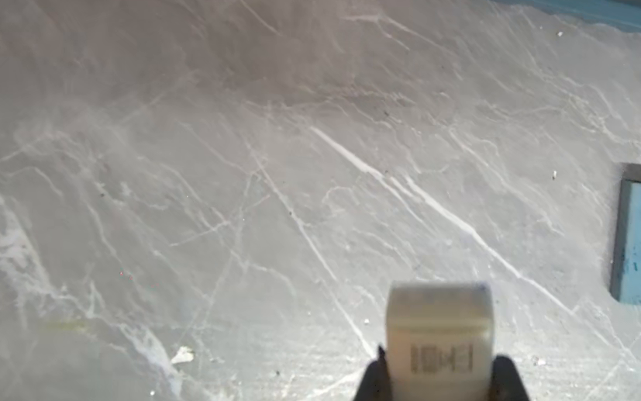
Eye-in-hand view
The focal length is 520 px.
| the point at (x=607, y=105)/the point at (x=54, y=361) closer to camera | the point at (x=607, y=105) |
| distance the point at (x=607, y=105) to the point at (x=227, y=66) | 148 millimeters |
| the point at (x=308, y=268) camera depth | 212 millimeters |
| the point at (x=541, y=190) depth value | 195 millimeters |
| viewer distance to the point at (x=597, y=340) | 203 millimeters |
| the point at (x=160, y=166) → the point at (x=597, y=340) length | 180 millimeters |
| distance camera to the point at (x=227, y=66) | 203 millimeters |
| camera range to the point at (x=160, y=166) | 212 millimeters |
